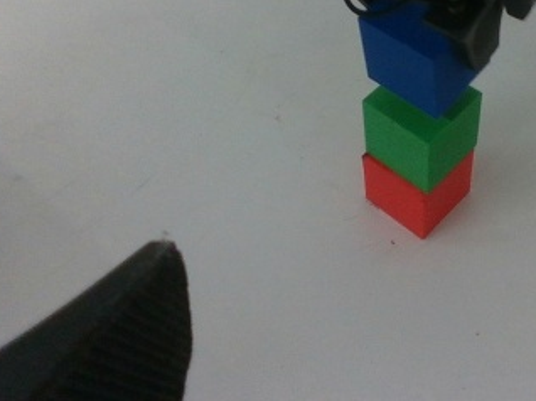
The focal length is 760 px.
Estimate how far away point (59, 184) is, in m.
0.523
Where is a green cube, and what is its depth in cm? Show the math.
Position in the image: (418, 142)
Edges: (366, 139), (476, 139)
Size in the image = 476 - 366 = 110 px
True size ≈ 6.6 cm
Depth = focal length × true size / size in the image = 760 × 6.6 / 110 = 45.6 cm
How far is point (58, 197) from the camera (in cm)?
51.6
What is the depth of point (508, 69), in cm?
58.3
